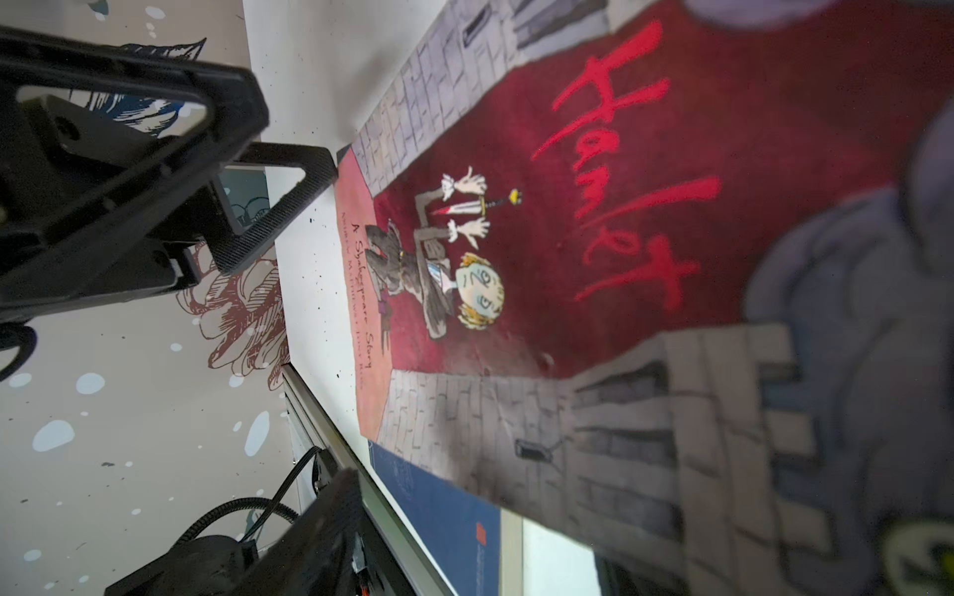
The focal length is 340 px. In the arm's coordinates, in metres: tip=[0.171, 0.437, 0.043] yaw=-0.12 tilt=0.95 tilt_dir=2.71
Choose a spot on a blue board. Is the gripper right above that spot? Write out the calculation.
Blue board: pixel (455, 522)
Spot straight below the gripper: (511, 461)
Error right in the image ≈ -0.033 m
Error up in the image ≈ -0.046 m
Image right, in the arm's axes = (cos(yaw), sin(yaw)) = (cos(-0.12), sin(-0.12)) = (0.993, -0.120)
Image up, in the arm's axes = (-sin(yaw), cos(yaw)) = (0.120, 0.993)
Move = error right × image right + error up × image up = -0.033 × (0.993, -0.120) + (-0.046) × (0.120, 0.993) = (-0.038, -0.042) m
New position = tip + move = (0.171, 0.437) + (-0.038, -0.042) = (0.133, 0.395) m
Length of the move = √((-0.038)² + (-0.042)²) = 0.057 m
Lined up (within 0.02 m)? 0.057 ≥ 0.02, so no
